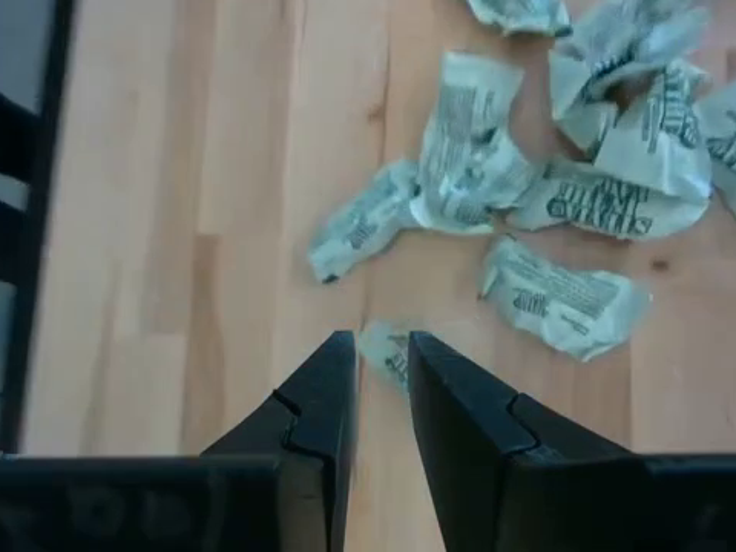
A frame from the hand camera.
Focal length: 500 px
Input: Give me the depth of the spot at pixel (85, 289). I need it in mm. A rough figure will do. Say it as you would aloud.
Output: Two hundred forty-five millimetres
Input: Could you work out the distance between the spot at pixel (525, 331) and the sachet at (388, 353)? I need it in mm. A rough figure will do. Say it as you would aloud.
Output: Fifty millimetres
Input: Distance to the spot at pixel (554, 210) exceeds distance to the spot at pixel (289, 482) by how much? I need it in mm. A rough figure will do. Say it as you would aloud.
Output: One hundred thirty-nine millimetres
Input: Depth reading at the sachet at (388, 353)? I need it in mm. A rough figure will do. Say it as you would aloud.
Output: One hundred ninety-two millimetres
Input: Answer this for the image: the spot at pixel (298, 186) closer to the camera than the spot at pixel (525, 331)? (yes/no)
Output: No
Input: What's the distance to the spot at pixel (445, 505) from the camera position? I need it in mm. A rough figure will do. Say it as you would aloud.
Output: Eighty-five millimetres
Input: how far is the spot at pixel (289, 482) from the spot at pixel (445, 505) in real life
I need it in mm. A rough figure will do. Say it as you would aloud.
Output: Fifty-nine millimetres
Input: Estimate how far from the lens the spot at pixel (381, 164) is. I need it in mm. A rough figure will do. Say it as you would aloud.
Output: Two hundred five millimetres
